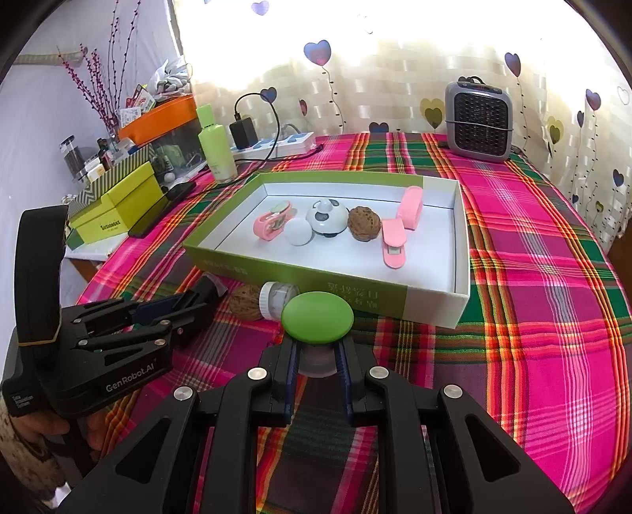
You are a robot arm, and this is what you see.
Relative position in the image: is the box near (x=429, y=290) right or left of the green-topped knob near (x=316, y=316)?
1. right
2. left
1
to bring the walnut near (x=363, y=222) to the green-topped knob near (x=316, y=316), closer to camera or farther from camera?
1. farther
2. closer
2
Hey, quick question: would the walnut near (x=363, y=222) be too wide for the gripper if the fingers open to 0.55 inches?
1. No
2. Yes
2
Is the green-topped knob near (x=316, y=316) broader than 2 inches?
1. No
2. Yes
1
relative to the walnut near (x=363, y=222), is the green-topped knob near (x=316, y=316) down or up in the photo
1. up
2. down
2
